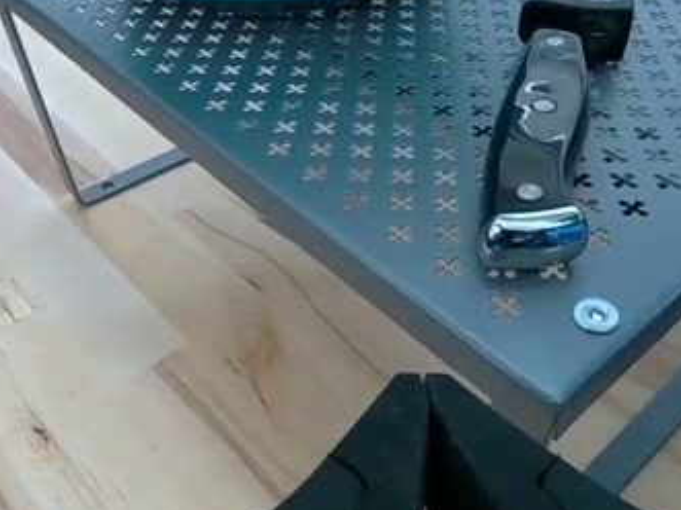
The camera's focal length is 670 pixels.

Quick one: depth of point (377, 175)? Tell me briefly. 0.176 metres, roughly.
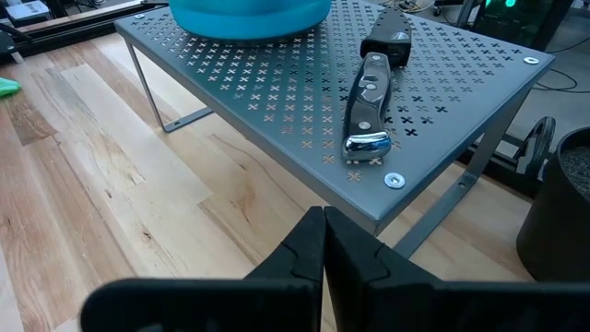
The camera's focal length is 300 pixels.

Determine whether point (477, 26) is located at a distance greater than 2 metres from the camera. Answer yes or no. yes
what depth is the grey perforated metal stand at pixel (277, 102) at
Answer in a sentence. It's 0.187 metres away.
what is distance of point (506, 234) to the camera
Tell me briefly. Approximately 0.272 metres.
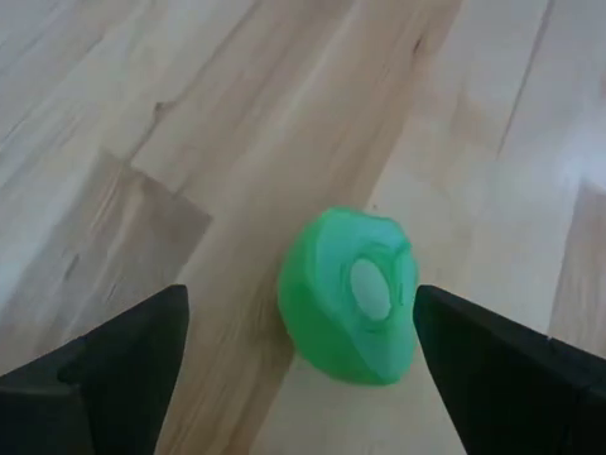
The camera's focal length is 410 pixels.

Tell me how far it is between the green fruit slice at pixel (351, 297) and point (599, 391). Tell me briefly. Straight line: 0.066 metres.
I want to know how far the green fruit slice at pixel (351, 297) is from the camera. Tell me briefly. Around 0.120 metres.
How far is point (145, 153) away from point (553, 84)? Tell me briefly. Around 0.201 metres, point to point.
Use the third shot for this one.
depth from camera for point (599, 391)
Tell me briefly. Roughly 0.060 metres.
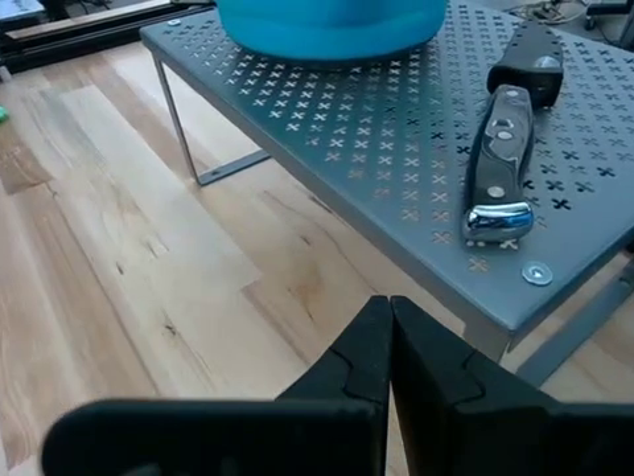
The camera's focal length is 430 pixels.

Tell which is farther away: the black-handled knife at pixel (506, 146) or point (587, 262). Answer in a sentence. My answer is the black-handled knife at pixel (506, 146).
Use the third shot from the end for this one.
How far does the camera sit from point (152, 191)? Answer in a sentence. I'd say 0.317 metres.
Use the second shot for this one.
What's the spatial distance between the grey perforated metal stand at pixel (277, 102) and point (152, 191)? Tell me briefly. Around 0.203 metres, point to point.
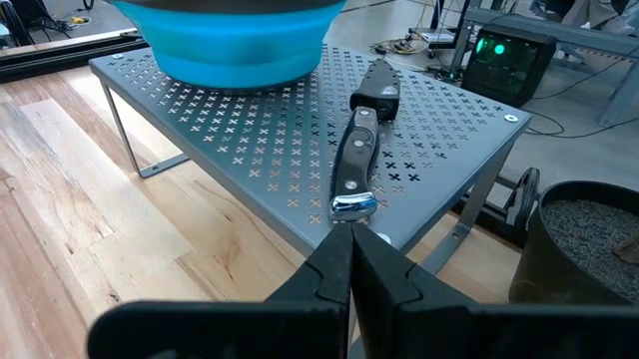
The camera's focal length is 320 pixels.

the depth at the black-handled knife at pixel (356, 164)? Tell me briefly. Depth: 0.171 metres.
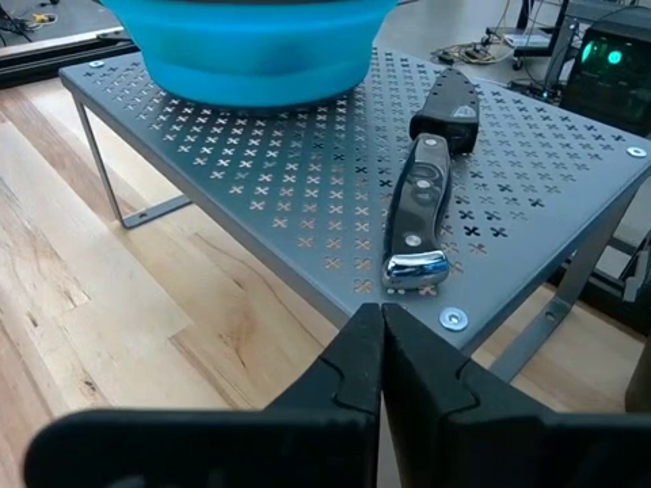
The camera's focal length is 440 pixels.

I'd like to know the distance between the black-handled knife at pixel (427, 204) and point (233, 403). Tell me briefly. 0.177 metres or so.
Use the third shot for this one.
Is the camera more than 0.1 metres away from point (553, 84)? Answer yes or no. yes
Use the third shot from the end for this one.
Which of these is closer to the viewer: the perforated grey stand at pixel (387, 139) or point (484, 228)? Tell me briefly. Going with point (484, 228).
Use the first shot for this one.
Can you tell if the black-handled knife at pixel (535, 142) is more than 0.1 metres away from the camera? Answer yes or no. yes
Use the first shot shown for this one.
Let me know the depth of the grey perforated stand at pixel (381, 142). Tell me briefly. About 0.187 metres.
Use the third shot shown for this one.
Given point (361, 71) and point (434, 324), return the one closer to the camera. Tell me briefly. Point (434, 324), by the look of it.
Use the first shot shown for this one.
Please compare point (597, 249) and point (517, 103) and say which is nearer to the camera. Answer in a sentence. Point (597, 249) is nearer.
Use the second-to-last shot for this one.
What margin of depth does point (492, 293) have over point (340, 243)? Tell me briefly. 0.201 metres, approximately.
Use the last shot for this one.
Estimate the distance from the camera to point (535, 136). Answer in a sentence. I'd say 0.243 metres.
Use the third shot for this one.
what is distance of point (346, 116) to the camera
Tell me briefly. Approximately 0.163 metres.
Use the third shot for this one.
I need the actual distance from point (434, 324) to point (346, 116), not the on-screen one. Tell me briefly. Just about 0.093 metres.
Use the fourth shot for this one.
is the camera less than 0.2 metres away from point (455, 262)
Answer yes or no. yes
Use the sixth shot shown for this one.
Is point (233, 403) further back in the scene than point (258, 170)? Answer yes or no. yes
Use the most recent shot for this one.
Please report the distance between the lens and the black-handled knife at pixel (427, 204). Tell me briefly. About 0.172 metres from the camera.
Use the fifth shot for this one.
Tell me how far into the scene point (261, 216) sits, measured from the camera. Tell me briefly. Estimated at 0.170 metres.
